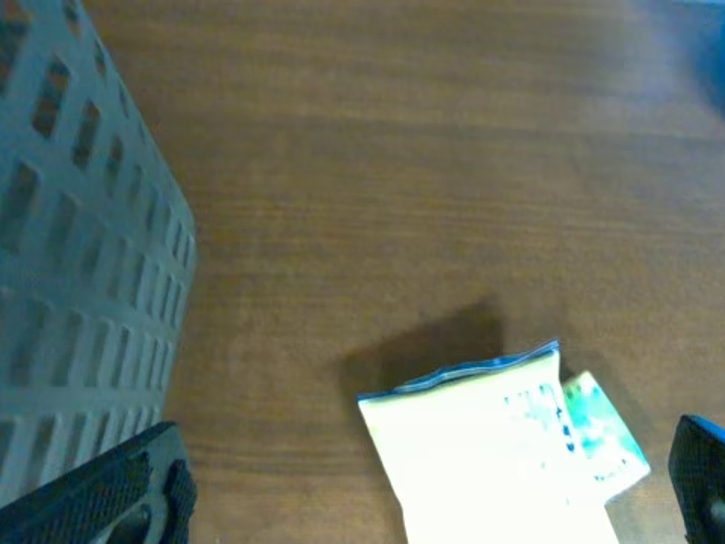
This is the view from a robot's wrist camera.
The Euclidean distance from the gripper fingertips to the grey slotted basket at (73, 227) is 174 mm.
